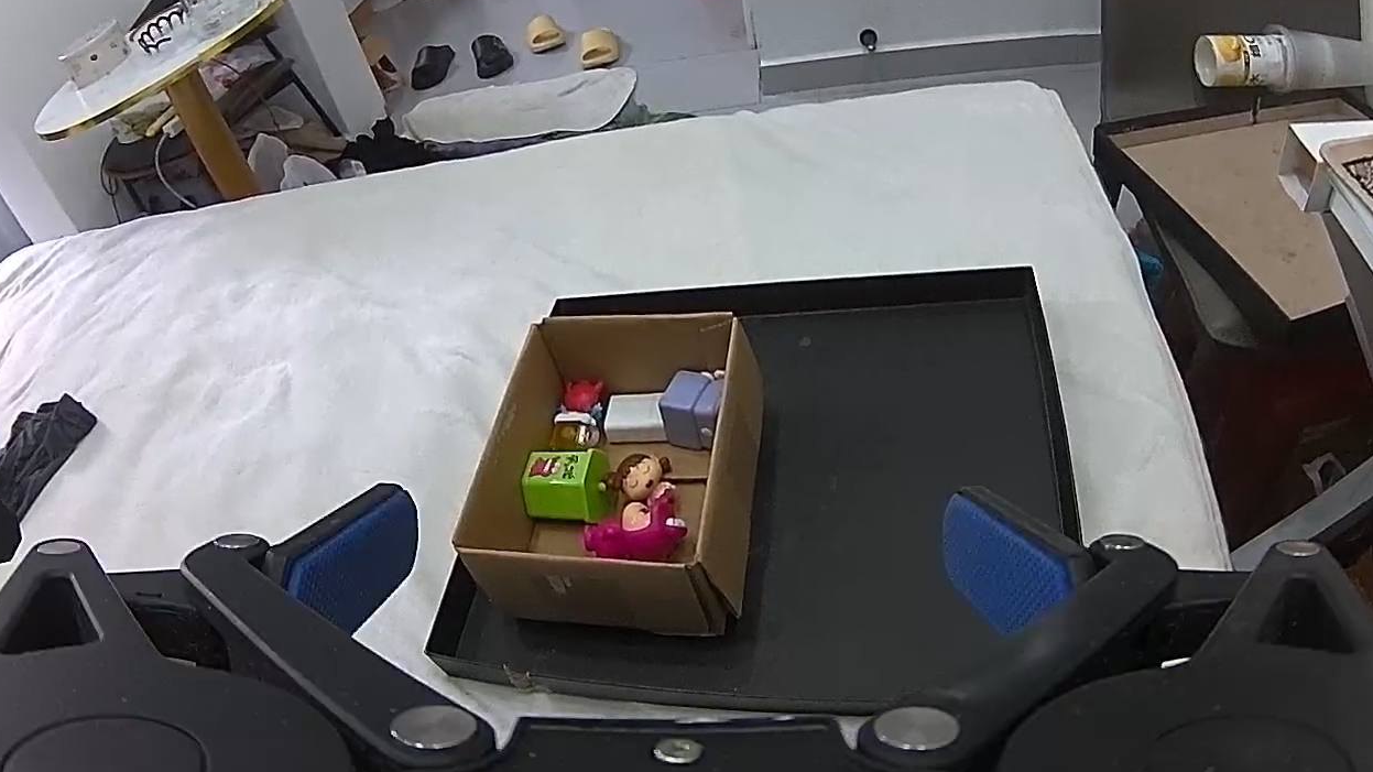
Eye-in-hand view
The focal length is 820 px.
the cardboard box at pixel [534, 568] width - 16.2 cm
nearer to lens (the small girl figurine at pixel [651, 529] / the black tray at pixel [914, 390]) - the small girl figurine
